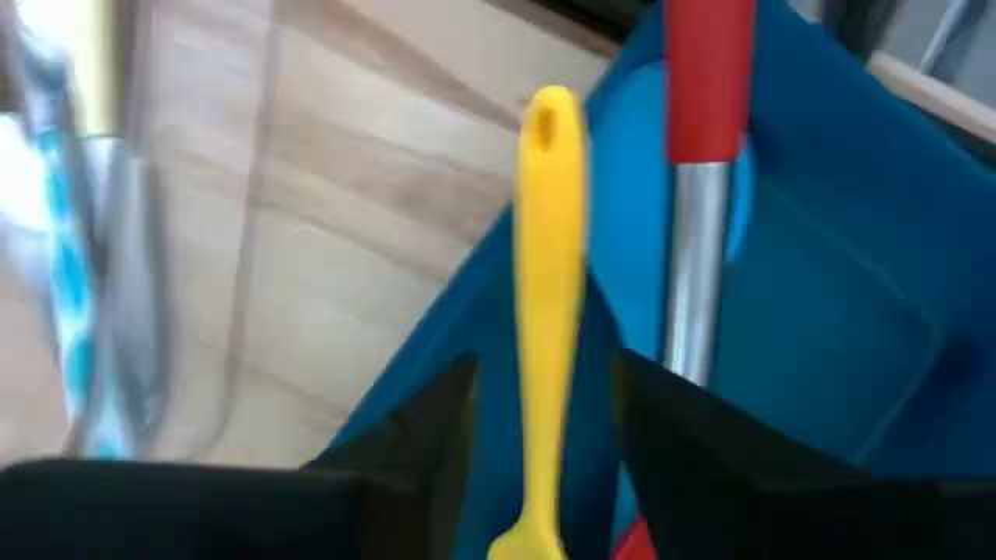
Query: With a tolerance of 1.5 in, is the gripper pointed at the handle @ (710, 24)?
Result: no
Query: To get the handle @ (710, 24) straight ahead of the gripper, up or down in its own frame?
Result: up
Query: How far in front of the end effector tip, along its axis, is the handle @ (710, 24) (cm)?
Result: 4.3 cm
